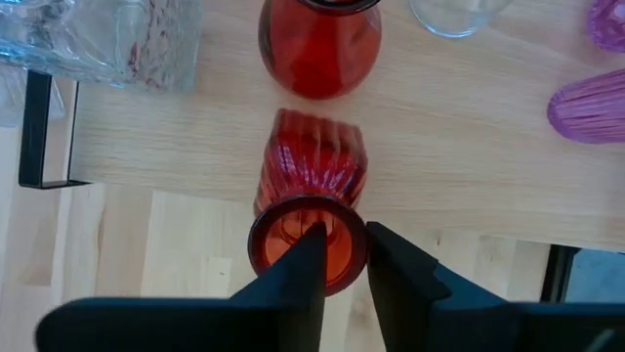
more remote of the spot at pixel (277, 285) and the spot at pixel (80, 214) - the spot at pixel (80, 214)
dist the spot at pixel (197, 107) to the spot at pixel (411, 267) - 171 millimetres
camera proximity the spot at pixel (135, 40) vs the spot at pixel (220, 36) - the spot at pixel (135, 40)
the spot at pixel (197, 107) depth (from camera) - 198 millimetres
the spot at pixel (288, 109) z distance from camera - 202 millimetres
Distance (the spot at pixel (220, 36), the spot at pixel (80, 214)) - 269 millimetres
depth at the spot at pixel (411, 267) - 72 millimetres
